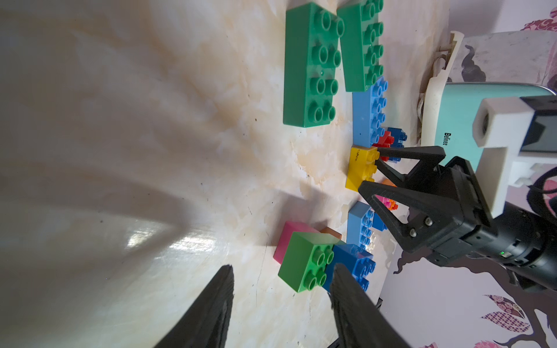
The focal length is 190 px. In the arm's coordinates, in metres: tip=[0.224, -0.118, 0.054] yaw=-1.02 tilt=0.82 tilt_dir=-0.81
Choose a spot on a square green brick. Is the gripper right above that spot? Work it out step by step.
Square green brick: pixel (310, 254)
Where the gripper would land: (231, 237)
Offset right in the image ~ 0.034 m
Offset up in the image ~ -0.012 m
Image right, in the arm's axes = (cos(yaw), sin(yaw)) = (cos(-1.02), sin(-1.02)) = (0.523, -0.852)
Image up, in the arm's axes = (-sin(yaw), cos(yaw)) = (0.852, 0.523)
Move = offset right * image right + offset up * image up = 0.034 * (0.523, -0.852) + (-0.012) * (0.852, 0.523) = (0.008, -0.035) m
Goal = tip + move = (0.224, -0.118) + (0.008, -0.035) = (0.232, -0.153) m
Distance to move = sqrt(0.008**2 + (-0.035)**2) = 0.036 m
Lined up (within 0.02 m)? 0.036 >= 0.02, so no
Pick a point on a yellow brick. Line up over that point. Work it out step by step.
Yellow brick: pixel (362, 168)
Where the gripper would land: (231, 237)
Offset right in the image ~ 0.159 m
Offset up in the image ~ 0.008 m
Image right, in the arm's axes = (cos(yaw), sin(yaw)) = (cos(-1.02), sin(-1.02)) = (0.523, -0.852)
Image up, in the arm's axes = (-sin(yaw), cos(yaw)) = (0.852, 0.523)
Move = offset right * image right + offset up * image up = 0.159 * (0.523, -0.852) + 0.008 * (0.852, 0.523) = (0.090, -0.131) m
Goal = tip + move = (0.224, -0.118) + (0.090, -0.131) = (0.314, -0.249) m
Distance to move = sqrt(0.090**2 + (-0.131)**2) = 0.159 m
Lined up before the move (within 0.02 m)? 0.159 >= 0.02, so no
